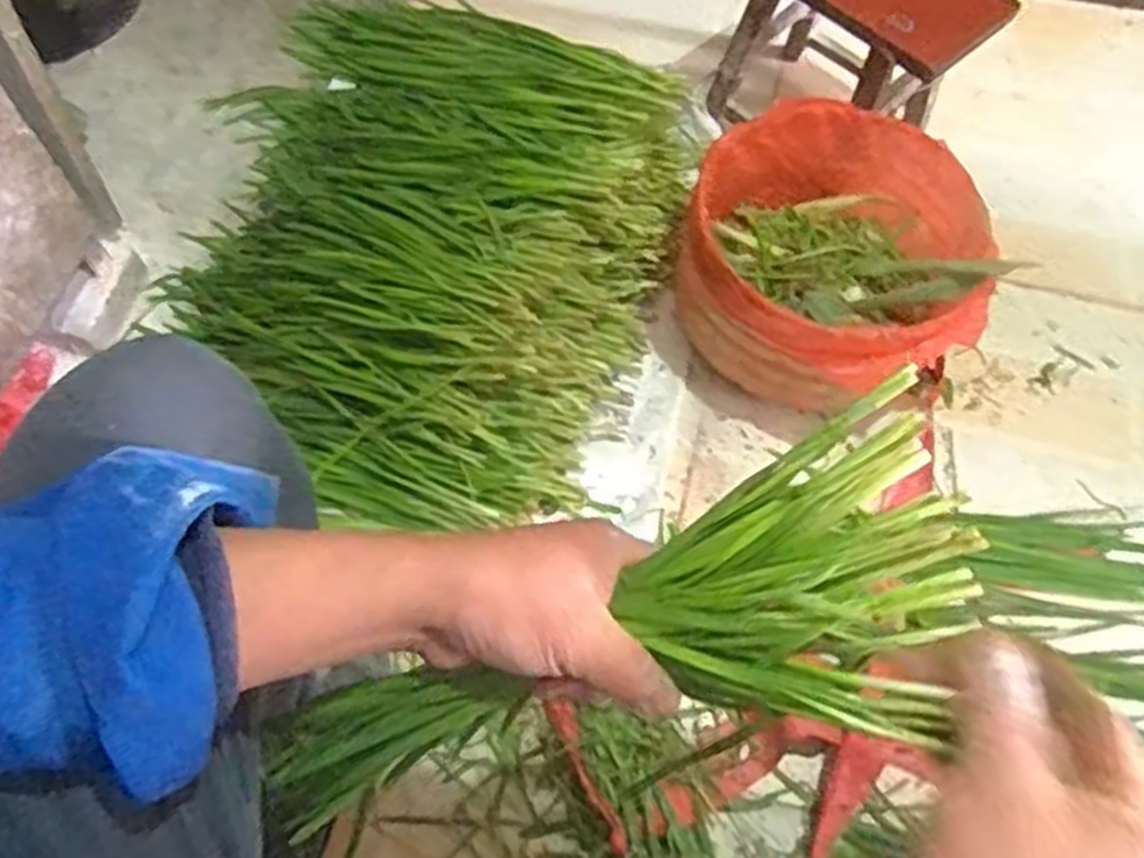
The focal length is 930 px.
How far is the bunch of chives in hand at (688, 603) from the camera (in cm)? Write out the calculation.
Endpoints: (273, 813), (921, 452)
Real span ~ 34.1 cm
Span in the image = sqrt((921 - 273)**2 + (813 - 452)**2) = 742 px
Depth = focal length * real span / span in the image = 930 * 34.1 / 742 = 42.7 cm
